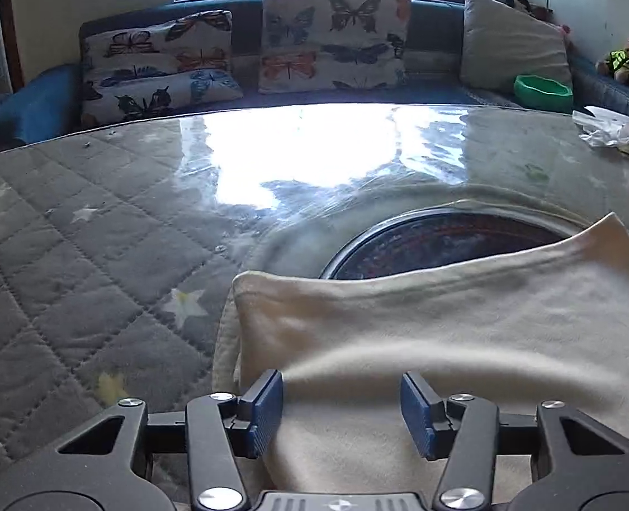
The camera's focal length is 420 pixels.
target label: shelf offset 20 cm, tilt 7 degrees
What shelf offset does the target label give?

The label gives a shelf offset of 20 cm.

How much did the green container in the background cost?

I can't tell from the photo.

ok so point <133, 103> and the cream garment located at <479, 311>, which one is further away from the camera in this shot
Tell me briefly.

Point <133, 103>, I'd say.

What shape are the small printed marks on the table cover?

They are stars.

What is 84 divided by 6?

It is 14.

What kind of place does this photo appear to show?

It looks like a living room, with a covered table in front of a sofa.

